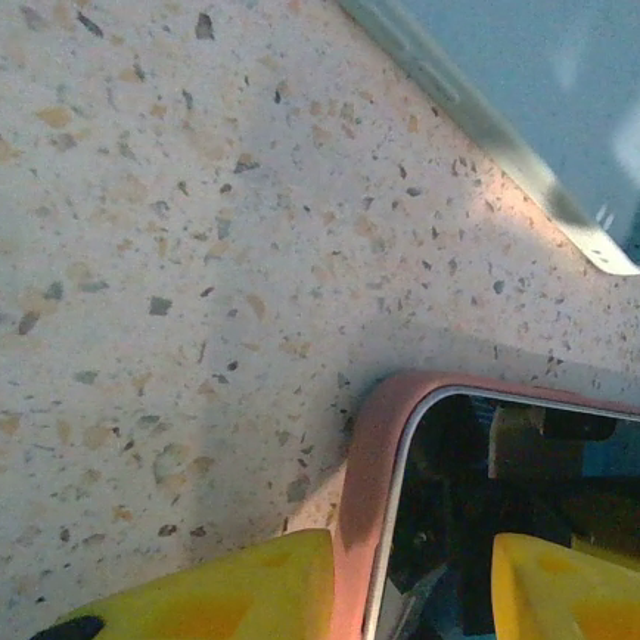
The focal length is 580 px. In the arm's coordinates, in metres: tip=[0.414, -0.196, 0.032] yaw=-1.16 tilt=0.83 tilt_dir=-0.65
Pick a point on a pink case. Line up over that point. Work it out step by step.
Pink case: at (375, 443)
Where the gripper would land: (400, 558)
Offset right in the picture: about 0.000 m
Offset up in the picture: about 0.018 m
Picture right, in the arm's axes = (cos(yaw), sin(yaw)) = (cos(-1.16), sin(-1.16)) = (0.399, -0.917)
Picture up, in the arm's axes = (-sin(yaw), cos(yaw)) = (0.917, 0.399)
Move = offset right * picture right + offset up * picture up = 0.000 * (0.399, -0.917) + 0.018 * (0.917, 0.399) = (0.017, 0.007) m
New position = tip + move = (0.414, -0.196) + (0.017, 0.007) = (0.431, -0.189) m
Distance to move = sqrt(0.017^2 + 0.007^2) = 0.018 m
Lined up before moving (within 0.02 m)? 0.018 < 0.02, so yes
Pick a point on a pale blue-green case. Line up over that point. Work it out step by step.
Pale blue-green case: at (567, 118)
Where the gripper would land: (400, 558)
Offset right in the picture: about 0.064 m
Offset up in the picture: about 0.084 m
Picture right, in the arm's axes = (cos(yaw), sin(yaw)) = (cos(-1.16), sin(-1.16)) = (0.399, -0.917)
Picture up, in the arm's axes = (-sin(yaw), cos(yaw)) = (0.917, 0.399)
Move = offset right * picture right + offset up * picture up = 0.064 * (0.399, -0.917) + 0.084 * (0.917, 0.399) = (0.103, -0.025) m
New position = tip + move = (0.414, -0.196) + (0.103, -0.025) = (0.517, -0.221) m
Distance to move = sqrt(0.103^2 + (-0.025)^2) = 0.106 m
Lined up before moving (within 0.02 m)? 0.106 >= 0.02, so no
